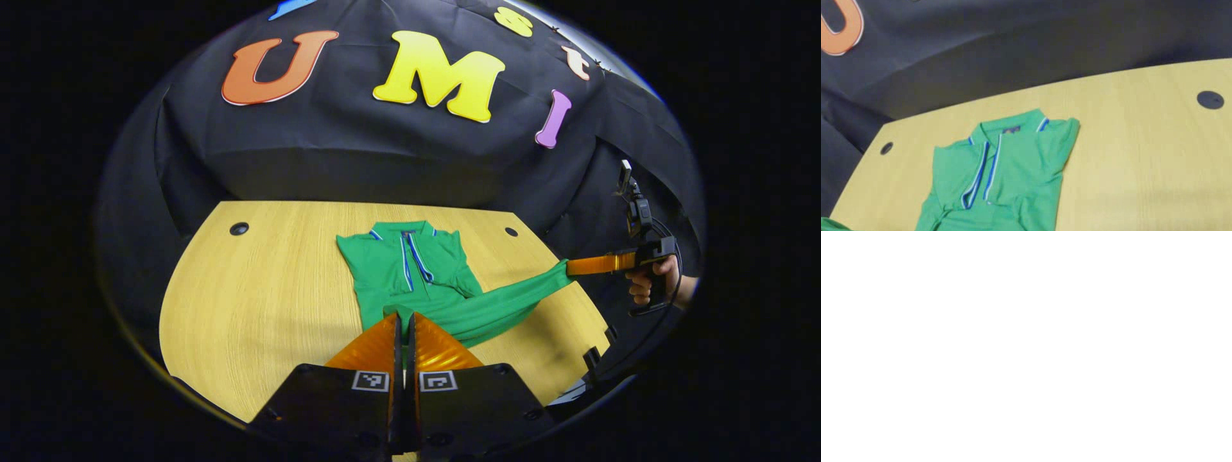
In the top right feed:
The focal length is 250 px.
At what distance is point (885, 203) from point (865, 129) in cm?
49.1

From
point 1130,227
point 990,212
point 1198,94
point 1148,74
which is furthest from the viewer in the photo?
point 1148,74

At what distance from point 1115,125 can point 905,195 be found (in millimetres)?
467

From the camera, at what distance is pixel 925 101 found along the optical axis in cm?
69.9

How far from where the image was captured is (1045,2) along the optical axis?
452 millimetres

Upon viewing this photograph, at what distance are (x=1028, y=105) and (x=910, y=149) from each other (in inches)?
13.59

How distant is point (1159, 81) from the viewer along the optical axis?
0.478m

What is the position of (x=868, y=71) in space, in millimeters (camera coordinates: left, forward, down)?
(469, 625, -167)

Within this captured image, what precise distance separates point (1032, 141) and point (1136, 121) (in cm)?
19.8

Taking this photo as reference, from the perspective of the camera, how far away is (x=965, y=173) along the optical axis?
0.456m

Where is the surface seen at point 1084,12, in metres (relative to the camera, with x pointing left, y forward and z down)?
(-0.118, 0.454, -0.239)

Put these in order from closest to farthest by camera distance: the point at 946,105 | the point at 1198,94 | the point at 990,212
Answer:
the point at 990,212 < the point at 1198,94 < the point at 946,105

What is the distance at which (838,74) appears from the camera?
63.8cm

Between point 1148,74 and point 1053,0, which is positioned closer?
point 1053,0

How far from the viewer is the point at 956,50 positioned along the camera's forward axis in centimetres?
56.5

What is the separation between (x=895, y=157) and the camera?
61.3 centimetres

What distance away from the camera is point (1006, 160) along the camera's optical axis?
44.4cm

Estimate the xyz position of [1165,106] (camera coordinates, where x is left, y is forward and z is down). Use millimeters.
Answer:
(-264, 419, -26)

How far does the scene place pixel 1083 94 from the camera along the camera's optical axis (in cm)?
53.2

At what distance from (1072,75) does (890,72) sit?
49.7 cm

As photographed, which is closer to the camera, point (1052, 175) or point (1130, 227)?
point (1130, 227)

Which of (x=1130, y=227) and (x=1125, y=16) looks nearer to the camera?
(x=1130, y=227)

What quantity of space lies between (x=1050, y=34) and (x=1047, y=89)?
0.157m
